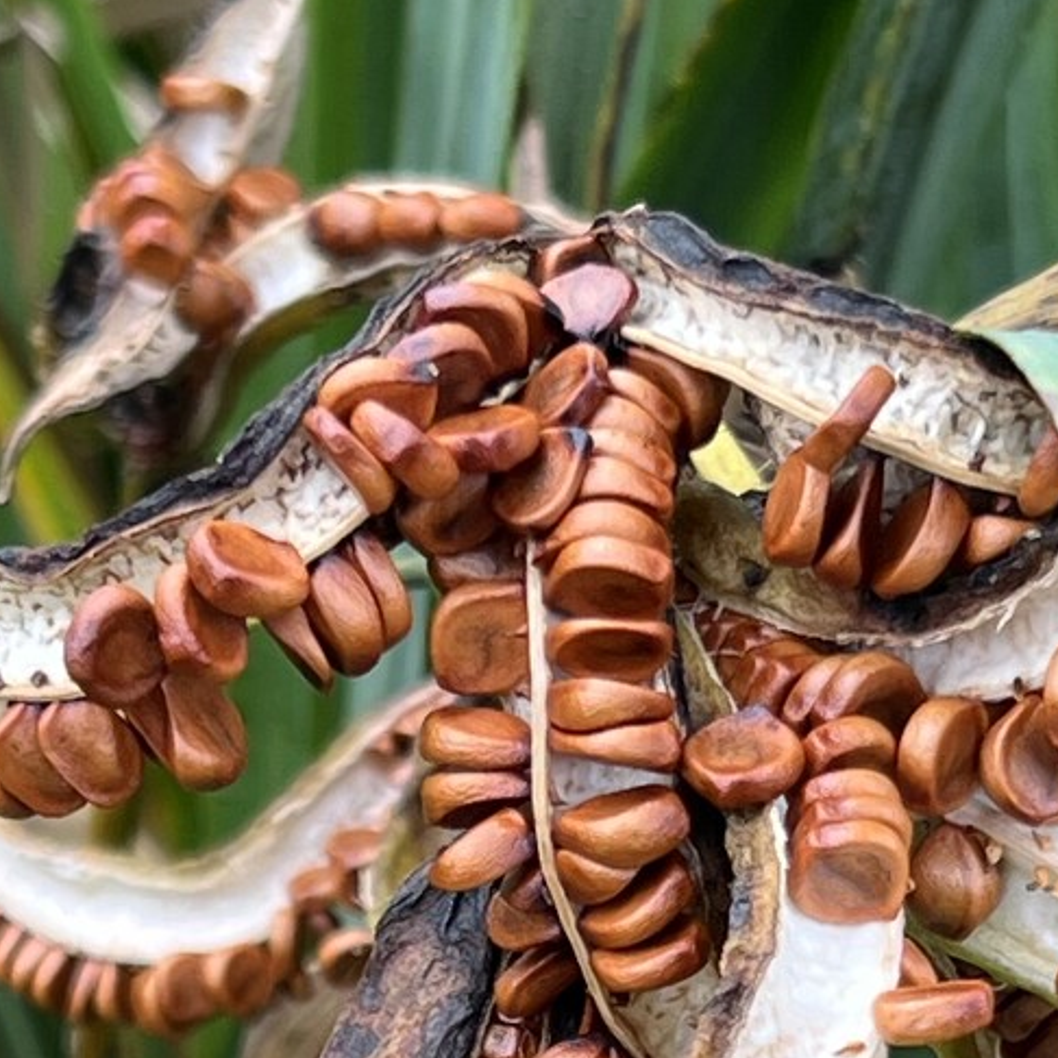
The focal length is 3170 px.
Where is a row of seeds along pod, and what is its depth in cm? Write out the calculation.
Location: (586, 662)
Opposite edges: (560, 991), (599, 262)
Apparent size = sqrt((599 - 560)^2 + (991 - 262)^2) = 730 px
Actual size: about 4.8 cm
Depth = focal length * actual size / apparent size = 3170 * 4.8 / 730 = 20.8 cm
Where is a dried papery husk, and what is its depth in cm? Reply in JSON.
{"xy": [151, 536], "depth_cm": 20.9}
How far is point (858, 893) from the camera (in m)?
0.205
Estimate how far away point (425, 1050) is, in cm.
21.2
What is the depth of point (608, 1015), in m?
0.209
